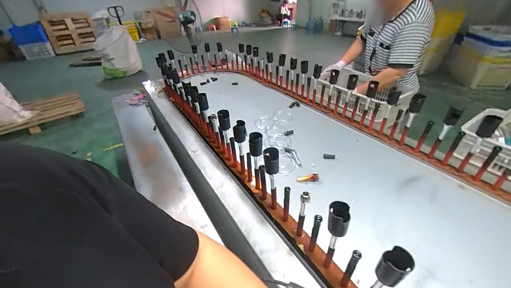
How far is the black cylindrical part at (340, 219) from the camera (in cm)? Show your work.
Endpoints: (340, 200), (338, 237)
Actual size ≈ 7.6 cm
Apparent size = √((340 − 338)² + (237 − 200)²) = 37 px
Focal length ≈ 220 px
Distance = focal length × actual size / apparent size = 220 × 7.6 / 37 = 45.2 cm
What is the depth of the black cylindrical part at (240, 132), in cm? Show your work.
Endpoints: (238, 120), (241, 142)
Actual size ≈ 7.8 cm
Apparent size = √((241 − 238)² + (142 − 120)²) = 22 px
Distance = focal length × actual size / apparent size = 220 × 7.8 / 22 = 78.0 cm
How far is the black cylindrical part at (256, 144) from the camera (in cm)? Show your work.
Endpoints: (255, 131), (255, 157)
Actual size ≈ 7.8 cm
Apparent size = 157 − 131 = 26 px
Distance = focal length × actual size / apparent size = 220 × 7.8 / 26 = 66.0 cm
